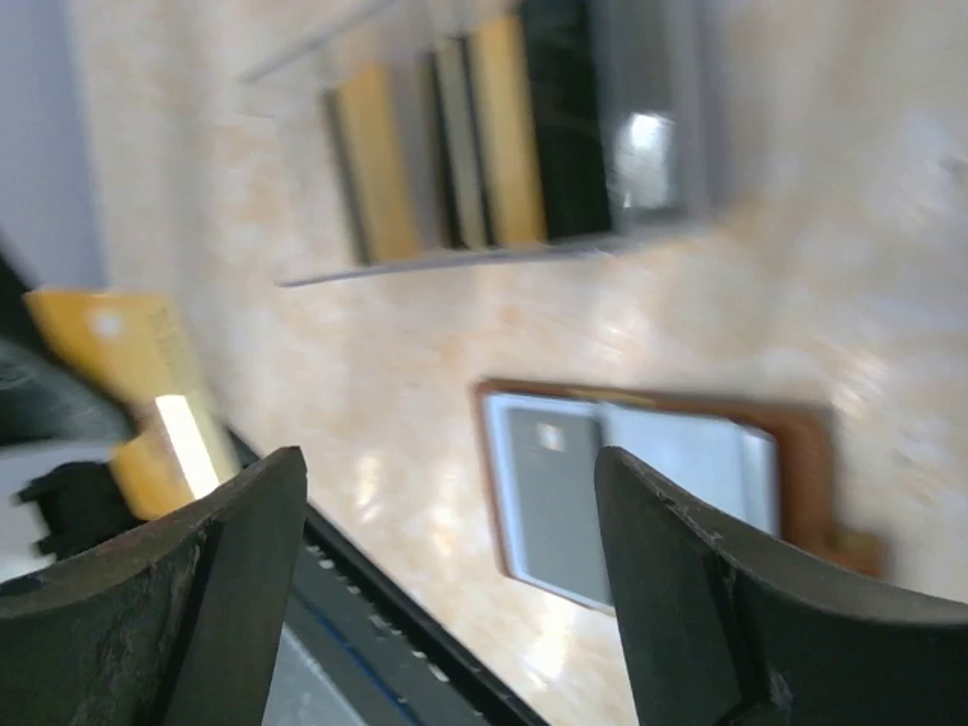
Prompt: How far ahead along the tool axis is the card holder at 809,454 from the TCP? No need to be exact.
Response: 4 centimeters

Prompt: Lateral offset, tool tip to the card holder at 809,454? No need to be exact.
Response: Right: 12 centimeters

